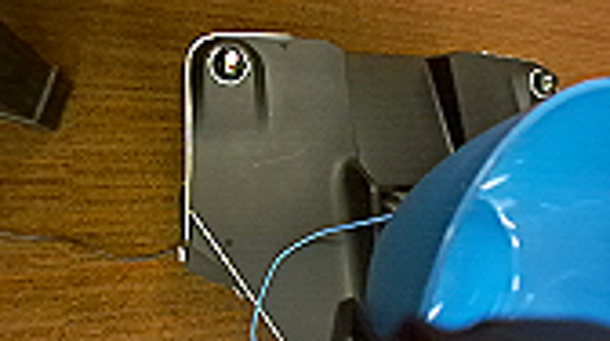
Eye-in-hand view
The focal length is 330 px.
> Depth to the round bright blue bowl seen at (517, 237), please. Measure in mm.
170 mm
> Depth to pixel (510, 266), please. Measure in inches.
6.6 in
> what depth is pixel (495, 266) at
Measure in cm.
16.8 cm
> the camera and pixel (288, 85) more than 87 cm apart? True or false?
False
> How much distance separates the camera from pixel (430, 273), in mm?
109 mm
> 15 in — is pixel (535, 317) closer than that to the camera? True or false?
True
